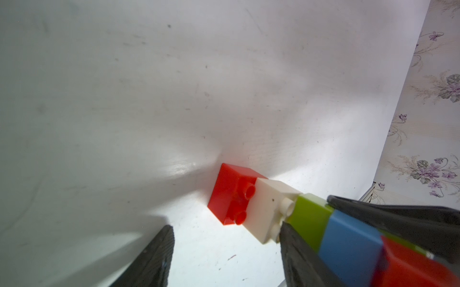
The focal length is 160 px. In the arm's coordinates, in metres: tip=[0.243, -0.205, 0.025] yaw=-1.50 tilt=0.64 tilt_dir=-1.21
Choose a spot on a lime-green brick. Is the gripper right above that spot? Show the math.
Lime-green brick: at (309, 219)
Going straight down, the gripper lands at: (222, 225)
Gap right in the image ≈ 0.035 m
Gap up in the image ≈ 0.011 m
Image right, in the arm's axes = (cos(yaw), sin(yaw)) = (cos(-1.50), sin(-1.50)) = (0.071, -0.997)
Image up, in the arm's axes = (-sin(yaw), cos(yaw)) = (0.997, 0.071)
Move = gap right × image right + gap up × image up = 0.035 × (0.071, -0.997) + 0.011 × (0.997, 0.071) = (0.013, -0.034) m
Target = tip + move = (0.243, -0.205) + (0.013, -0.034) = (0.256, -0.239) m
Length of the move = √(0.013² + (-0.034)²) = 0.036 m
Lined up (within 0.02 m)? 0.036 ≥ 0.02, so no
